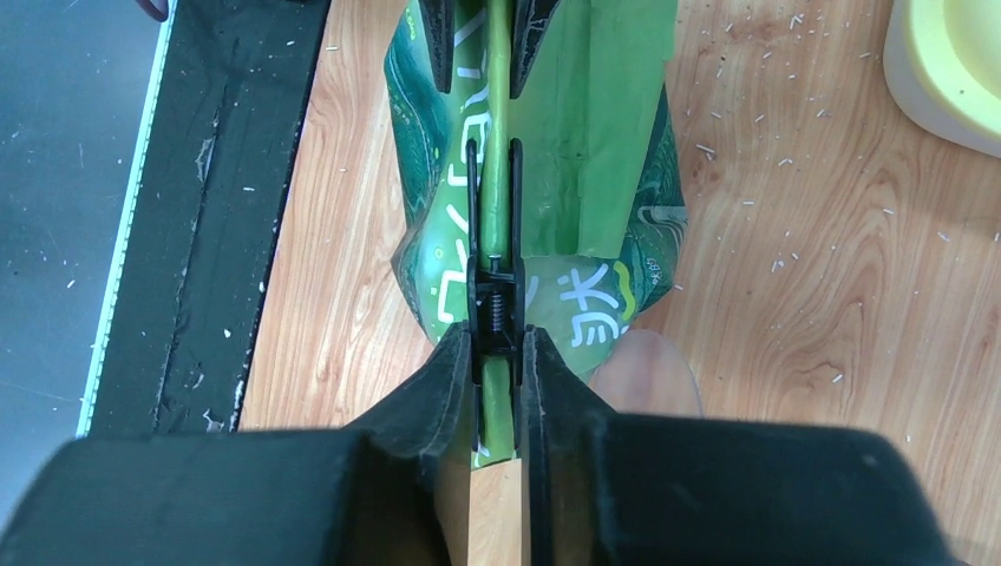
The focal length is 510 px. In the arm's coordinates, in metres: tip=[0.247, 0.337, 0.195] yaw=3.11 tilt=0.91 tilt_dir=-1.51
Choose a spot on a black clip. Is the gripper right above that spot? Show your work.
Black clip: pixel (495, 283)
Spot straight below the gripper: (525, 314)
Offset right in the picture ≈ 0.006 m (as if seen from straight overhead; perspective puts the point's pixel left of the landing spot)
Offset up in the picture ≈ 0.017 m
Picture right, in the arm's axes = (cos(yaw), sin(yaw)) = (cos(3.11), sin(3.11)) = (-1.000, 0.032)
Picture up, in the arm's axes = (-sin(yaw), cos(yaw)) = (-0.032, -1.000)
Move = offset right · picture right + offset up · picture up = 0.006 · (-1.000, 0.032) + 0.017 · (-0.032, -1.000) = (-0.007, -0.017) m
New position = tip + move = (0.247, 0.337) + (-0.007, -0.017) = (0.240, 0.320) m
Length of the move = √((-0.007)² + (-0.017)²) = 0.018 m
Lined up (within 0.02 m)? 0.018 < 0.02, so yes
